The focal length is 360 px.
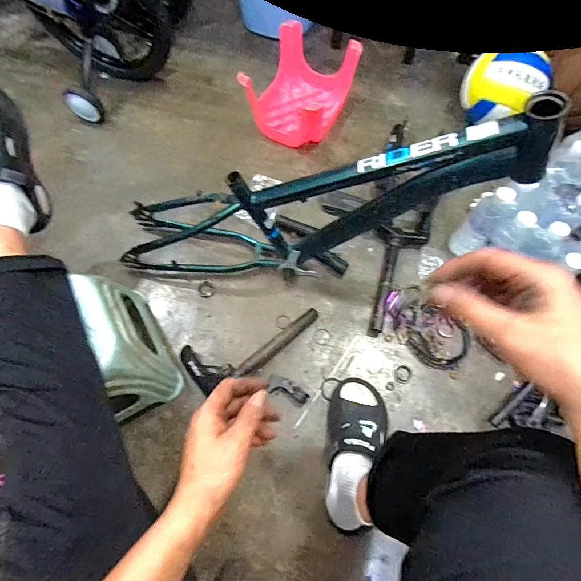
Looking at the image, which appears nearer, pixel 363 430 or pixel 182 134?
pixel 363 430

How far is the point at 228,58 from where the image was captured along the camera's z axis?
3.997 feet

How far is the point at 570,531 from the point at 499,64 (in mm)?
1033

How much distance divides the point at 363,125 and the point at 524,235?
0.591m

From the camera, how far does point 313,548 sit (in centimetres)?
67.9

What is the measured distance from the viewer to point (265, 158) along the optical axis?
40.79 inches

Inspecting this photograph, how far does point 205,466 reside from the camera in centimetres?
34.3

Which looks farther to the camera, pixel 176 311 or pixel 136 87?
pixel 136 87

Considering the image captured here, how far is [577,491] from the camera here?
0.256 meters

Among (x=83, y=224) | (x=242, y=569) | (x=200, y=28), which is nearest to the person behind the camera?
(x=242, y=569)

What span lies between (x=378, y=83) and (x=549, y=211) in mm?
682

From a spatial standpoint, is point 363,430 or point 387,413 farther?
point 387,413

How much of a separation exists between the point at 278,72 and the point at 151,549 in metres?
1.169

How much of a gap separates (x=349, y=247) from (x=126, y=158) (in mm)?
684

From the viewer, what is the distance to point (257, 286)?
2.919 feet

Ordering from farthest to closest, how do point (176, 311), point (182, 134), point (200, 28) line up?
point (200, 28) > point (182, 134) > point (176, 311)

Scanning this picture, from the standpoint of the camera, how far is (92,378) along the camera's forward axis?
0.568 meters

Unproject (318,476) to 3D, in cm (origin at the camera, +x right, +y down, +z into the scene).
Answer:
(5.5, 37.0, 72.3)

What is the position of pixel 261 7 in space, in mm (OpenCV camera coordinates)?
(-92, -899, 1157)

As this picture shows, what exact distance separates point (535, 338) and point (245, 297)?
2.261ft

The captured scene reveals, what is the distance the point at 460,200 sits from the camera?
99.3 centimetres

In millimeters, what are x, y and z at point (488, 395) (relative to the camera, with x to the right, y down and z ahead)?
(420, 223, 772)

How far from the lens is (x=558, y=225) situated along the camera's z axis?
2.282 feet
